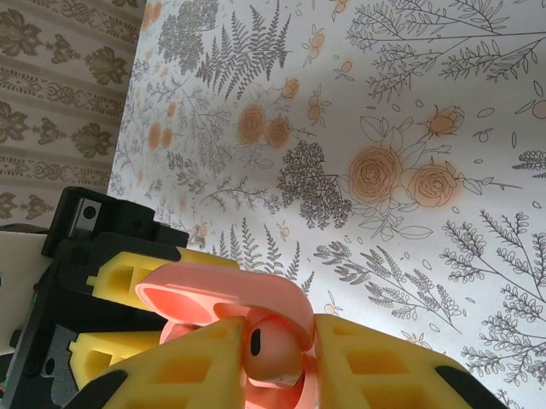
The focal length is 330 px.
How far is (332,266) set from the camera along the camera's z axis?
25.0 cm

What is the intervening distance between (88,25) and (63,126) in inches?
7.16

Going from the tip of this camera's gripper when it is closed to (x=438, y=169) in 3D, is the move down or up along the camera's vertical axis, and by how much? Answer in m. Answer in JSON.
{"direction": "up", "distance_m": 0.057}

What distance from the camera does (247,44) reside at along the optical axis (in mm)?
344

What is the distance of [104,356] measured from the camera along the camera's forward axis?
126mm

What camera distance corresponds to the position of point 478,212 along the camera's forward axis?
0.18 m

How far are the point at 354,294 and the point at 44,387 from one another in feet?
0.59

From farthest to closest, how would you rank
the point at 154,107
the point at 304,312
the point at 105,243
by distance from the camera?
the point at 154,107 > the point at 105,243 > the point at 304,312

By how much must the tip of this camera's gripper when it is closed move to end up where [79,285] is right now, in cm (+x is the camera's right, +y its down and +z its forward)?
(-7.9, -0.3, 3.8)

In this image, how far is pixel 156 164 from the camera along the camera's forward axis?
18.52 inches

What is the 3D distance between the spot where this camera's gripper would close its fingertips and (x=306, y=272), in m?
0.18

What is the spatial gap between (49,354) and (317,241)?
18.2 centimetres

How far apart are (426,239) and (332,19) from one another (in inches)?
7.45

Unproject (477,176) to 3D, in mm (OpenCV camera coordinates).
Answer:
(114, -15, 186)

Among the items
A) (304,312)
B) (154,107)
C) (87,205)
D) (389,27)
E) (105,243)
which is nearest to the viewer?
(304,312)

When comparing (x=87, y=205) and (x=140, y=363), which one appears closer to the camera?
(x=140, y=363)

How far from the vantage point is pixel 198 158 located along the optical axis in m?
0.39

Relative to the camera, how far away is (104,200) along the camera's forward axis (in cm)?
16.3

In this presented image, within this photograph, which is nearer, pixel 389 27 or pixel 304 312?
pixel 304 312

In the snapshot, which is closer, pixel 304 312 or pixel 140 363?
pixel 140 363

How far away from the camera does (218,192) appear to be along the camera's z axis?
0.36m

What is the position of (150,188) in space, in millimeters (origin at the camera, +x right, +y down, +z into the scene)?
(-180, -22, 478)

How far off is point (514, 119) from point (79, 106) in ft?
2.17

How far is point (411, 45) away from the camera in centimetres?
21.9

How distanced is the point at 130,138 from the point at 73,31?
0.22 metres

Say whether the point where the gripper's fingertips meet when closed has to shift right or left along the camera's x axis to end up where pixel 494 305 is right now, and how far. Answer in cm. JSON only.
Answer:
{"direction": "right", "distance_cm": 11.6}

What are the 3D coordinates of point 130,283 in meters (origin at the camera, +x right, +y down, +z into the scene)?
(-0.059, 0.032, 0.134)
